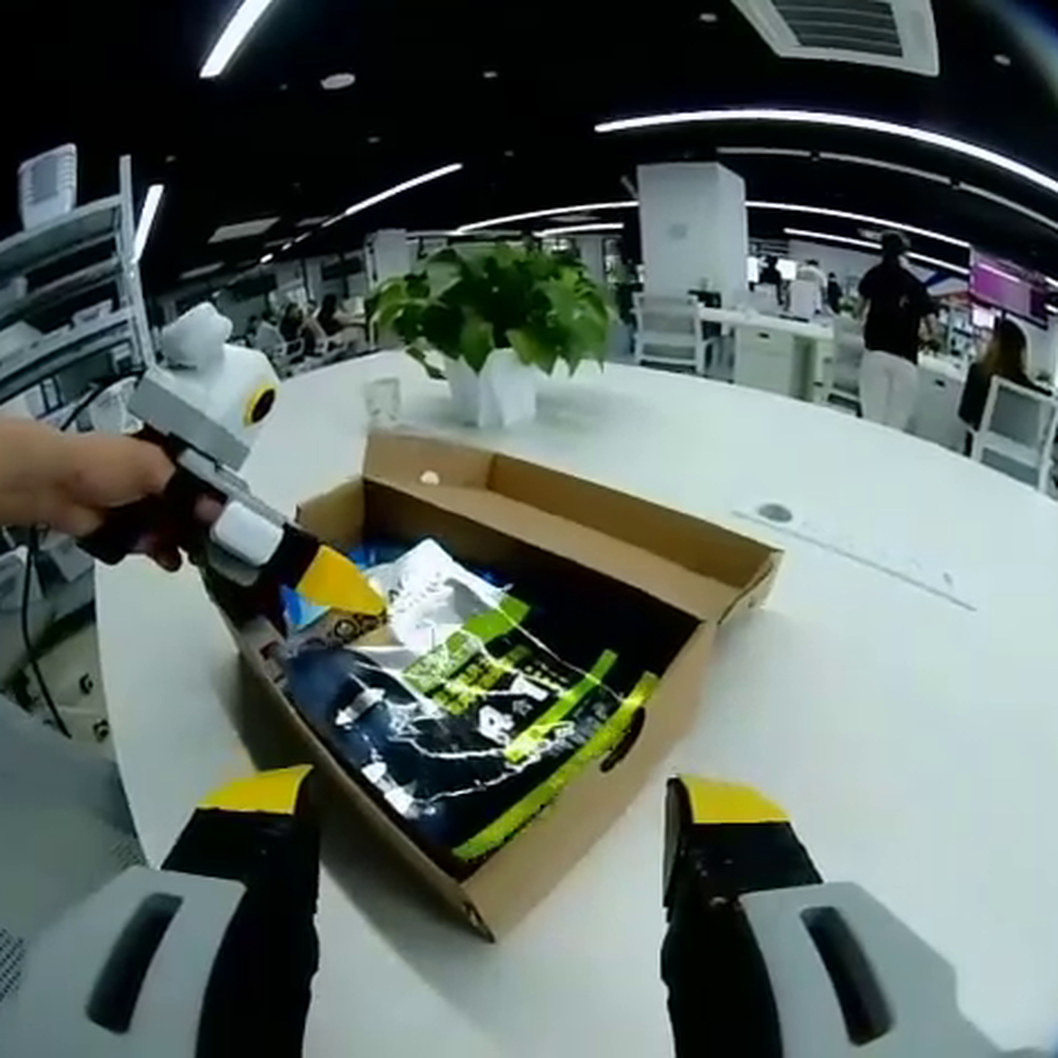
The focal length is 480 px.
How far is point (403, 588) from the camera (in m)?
0.261
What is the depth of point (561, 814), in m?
0.141
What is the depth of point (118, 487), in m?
0.190
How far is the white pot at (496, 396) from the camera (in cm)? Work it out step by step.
Real size ≈ 13.8 cm
Edges: (452, 398), (536, 380)
Size in the image = √((536 − 452)² + (398 − 380)²) = 86 px
Depth = focal length × real size / size in the image = 480 × 13.8 / 86 = 77.0 cm
